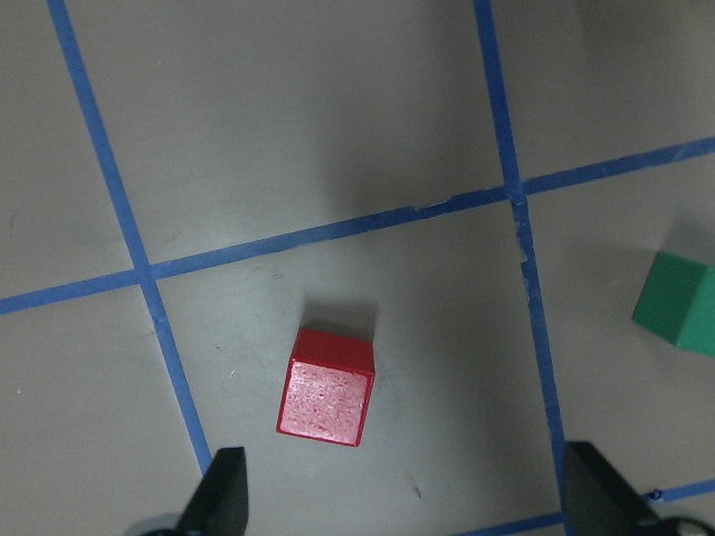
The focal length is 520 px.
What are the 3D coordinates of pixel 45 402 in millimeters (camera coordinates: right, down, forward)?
(-210, 88, 345)

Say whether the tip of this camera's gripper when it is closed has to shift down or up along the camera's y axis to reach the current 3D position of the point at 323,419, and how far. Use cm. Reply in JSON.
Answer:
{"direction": "down", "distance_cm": 2.8}

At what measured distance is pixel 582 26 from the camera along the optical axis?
301mm

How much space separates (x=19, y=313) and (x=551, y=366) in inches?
13.70

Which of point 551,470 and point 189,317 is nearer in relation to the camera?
point 189,317

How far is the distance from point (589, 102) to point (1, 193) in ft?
1.178

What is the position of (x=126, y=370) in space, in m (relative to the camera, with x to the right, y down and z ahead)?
(-0.154, 0.066, 0.341)

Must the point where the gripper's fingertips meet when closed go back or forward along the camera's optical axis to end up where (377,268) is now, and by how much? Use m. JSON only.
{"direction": "forward", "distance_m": 0.169}

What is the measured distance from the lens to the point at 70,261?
12.75 inches

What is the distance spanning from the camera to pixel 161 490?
1.184ft

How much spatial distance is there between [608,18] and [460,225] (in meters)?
0.145

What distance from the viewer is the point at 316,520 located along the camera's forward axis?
36.9 cm

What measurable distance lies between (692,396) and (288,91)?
13.18 inches

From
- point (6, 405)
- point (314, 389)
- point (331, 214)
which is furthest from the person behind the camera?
point (6, 405)

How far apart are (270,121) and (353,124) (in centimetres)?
4.9

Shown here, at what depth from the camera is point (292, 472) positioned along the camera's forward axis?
1.183ft

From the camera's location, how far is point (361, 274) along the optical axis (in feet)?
1.084

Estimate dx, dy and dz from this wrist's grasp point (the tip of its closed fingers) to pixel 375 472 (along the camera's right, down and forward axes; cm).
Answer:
(-0.2, 8.4, 20.1)

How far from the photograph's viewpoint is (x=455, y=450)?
14.13 inches

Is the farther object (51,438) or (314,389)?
(51,438)

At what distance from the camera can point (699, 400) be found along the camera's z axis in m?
0.355

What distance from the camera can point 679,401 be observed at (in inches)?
13.96

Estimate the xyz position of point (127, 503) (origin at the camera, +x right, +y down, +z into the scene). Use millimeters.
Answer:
(-163, 163, 362)

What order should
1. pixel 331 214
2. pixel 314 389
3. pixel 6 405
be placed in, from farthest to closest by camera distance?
pixel 6 405, pixel 331 214, pixel 314 389

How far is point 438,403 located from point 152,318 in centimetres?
19.7

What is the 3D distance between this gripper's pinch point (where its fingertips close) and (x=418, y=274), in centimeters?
18.1

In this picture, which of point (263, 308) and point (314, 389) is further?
point (263, 308)
